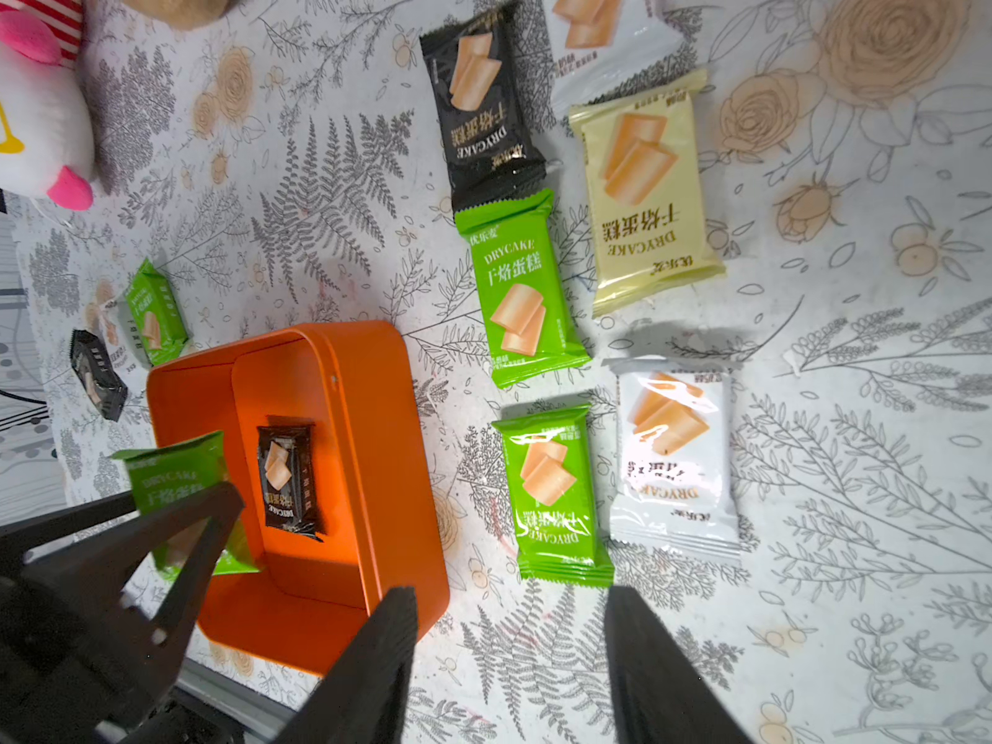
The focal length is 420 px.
vertical offset of the white packet at pixel x=604, y=48 from the tool axis in the tool frame (cm)?
Answer:
up: 12.1 centimeters
How much left-right adjustment before the fingers are lined up with the black packet at pixel x=493, y=159 (cm)?
Answer:
left: 1.0 centimeters
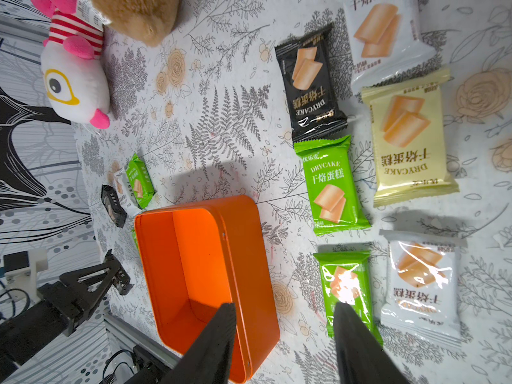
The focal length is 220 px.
vertical offset of the white packet at pixel x=399, y=51 from the tool axis in the tool frame (cm)?
Answer:
up: 10.2 centimeters
How much left-right adjustment before the fingers are lined up with the black packet at pixel x=318, y=119 (cm)?
Answer:
right: 2.7 centimeters
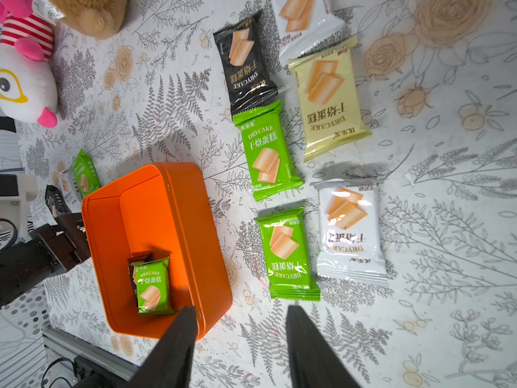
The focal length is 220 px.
vertical offset of the black packet at pixel x=251, y=88 from the tool axis in the tool frame (cm)?
Answer:
up: 8.0 centimeters
How much left-right adjustment before the fingers are lined up with the white packet at pixel x=350, y=257 (cm)?
Answer:
right: 9.1 centimeters
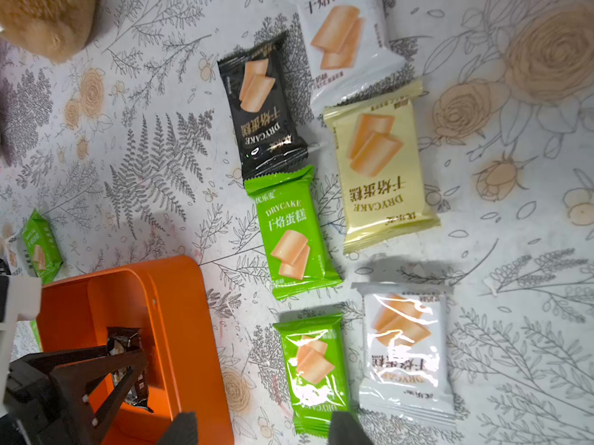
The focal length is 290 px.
vertical offset of the white packet at pixel x=352, y=58 from the tool axis in the tool frame (cm)?
Answer:
up: 10.9 centimeters
How much left-right adjustment before the fingers are lined up with the green cookie packet at pixel x=44, y=254 (cm)?
Answer:
left: 27.8 centimeters
